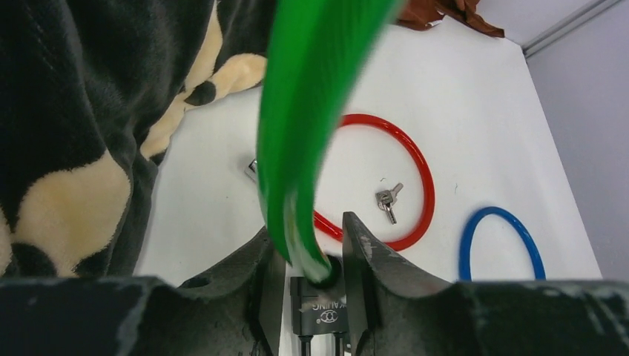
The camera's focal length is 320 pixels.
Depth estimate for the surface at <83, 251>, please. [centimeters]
About 14.8 cm.
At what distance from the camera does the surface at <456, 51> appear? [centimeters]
59.5 cm or so.
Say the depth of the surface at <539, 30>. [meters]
Close to 0.757 m.
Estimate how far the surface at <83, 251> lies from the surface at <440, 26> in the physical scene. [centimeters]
About 64.6 cm.
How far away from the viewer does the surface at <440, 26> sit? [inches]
23.4 in, roughly.
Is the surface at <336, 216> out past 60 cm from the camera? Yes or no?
No
